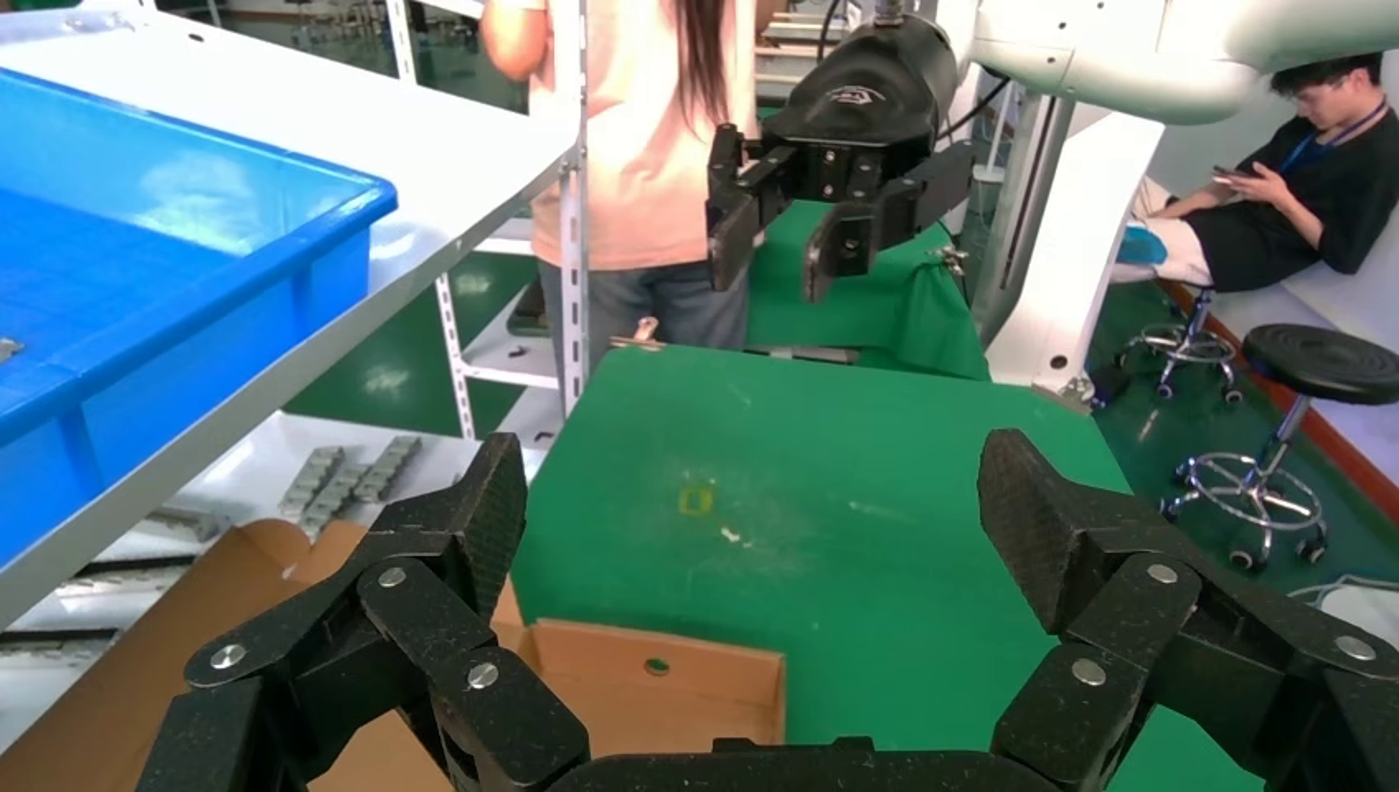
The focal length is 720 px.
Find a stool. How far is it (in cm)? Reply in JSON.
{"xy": [1333, 367], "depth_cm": 162.5}
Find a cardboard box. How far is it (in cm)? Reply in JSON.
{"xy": [662, 692], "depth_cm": 51.2}
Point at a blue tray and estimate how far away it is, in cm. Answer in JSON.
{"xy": [187, 231], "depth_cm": 42.2}
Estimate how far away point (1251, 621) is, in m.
0.10
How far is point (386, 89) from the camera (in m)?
0.71
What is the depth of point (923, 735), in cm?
50.3
